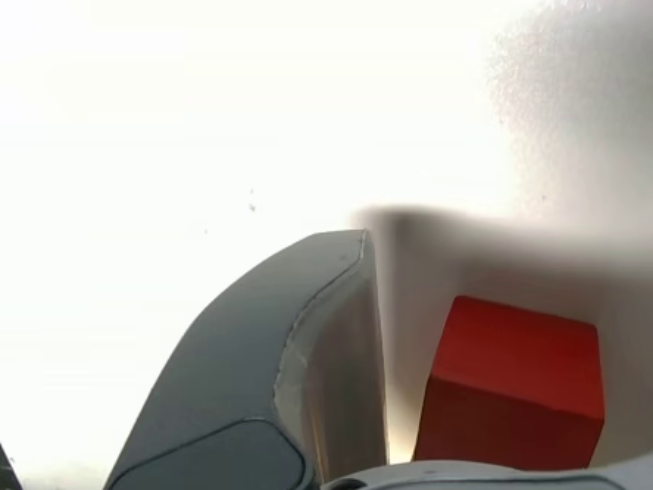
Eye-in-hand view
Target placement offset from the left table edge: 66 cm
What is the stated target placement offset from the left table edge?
The stated target placement offset is 66 cm.
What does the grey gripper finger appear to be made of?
The grey gripper finger appears to be made largely of plastic.
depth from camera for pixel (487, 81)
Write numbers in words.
Five inches
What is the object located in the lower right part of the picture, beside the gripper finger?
A red cube.
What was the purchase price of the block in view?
The photo cannot show that.
